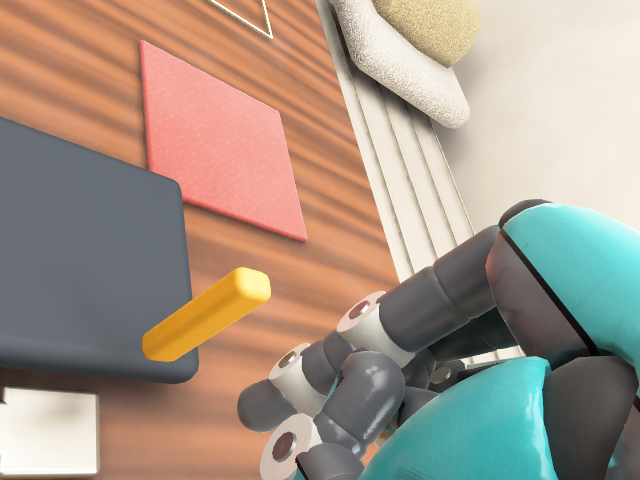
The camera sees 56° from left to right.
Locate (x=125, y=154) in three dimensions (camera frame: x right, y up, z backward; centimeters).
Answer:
(-8.8, 3.9, -27.6)

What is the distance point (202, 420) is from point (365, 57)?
131.6 cm

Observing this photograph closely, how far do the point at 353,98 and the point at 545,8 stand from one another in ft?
2.315

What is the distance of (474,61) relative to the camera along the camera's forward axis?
1.888 m

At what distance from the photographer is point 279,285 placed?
0.308m

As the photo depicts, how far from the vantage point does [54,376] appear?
7.89 inches

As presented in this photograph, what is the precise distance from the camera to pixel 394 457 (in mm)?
62

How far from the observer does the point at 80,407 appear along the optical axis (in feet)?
0.644

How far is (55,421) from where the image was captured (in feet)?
0.618

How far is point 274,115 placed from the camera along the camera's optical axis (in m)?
0.382

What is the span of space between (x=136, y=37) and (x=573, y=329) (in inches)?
12.40

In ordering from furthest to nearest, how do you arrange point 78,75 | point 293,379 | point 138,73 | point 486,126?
point 486,126
point 138,73
point 78,75
point 293,379

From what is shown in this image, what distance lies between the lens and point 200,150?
0.310 metres

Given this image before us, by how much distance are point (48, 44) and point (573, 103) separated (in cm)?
158.7

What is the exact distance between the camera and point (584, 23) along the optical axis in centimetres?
165.5

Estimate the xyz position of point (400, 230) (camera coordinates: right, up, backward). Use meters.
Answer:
(0.172, 0.020, -1.296)

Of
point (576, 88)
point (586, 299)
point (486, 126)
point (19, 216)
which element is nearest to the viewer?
point (586, 299)

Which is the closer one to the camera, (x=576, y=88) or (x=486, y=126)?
(x=576, y=88)

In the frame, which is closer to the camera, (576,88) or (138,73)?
(138,73)

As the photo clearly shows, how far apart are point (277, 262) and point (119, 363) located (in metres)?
0.130

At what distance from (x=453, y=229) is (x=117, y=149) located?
1323 mm

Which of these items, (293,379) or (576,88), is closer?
(293,379)

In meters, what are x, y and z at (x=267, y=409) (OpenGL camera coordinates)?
(-0.009, -0.030, -0.107)
